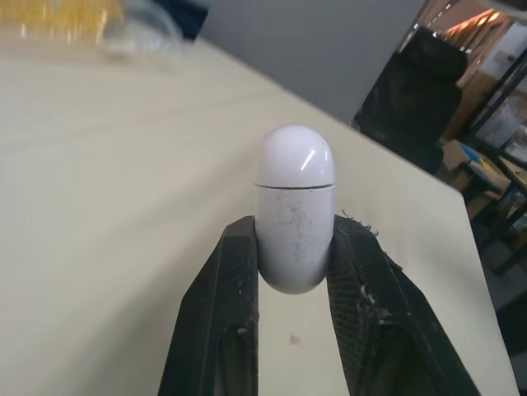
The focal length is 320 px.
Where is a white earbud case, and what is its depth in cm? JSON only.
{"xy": [296, 216], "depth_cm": 7.5}
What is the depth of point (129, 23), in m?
0.46
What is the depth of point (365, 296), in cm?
6.3
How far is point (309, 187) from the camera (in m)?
0.07
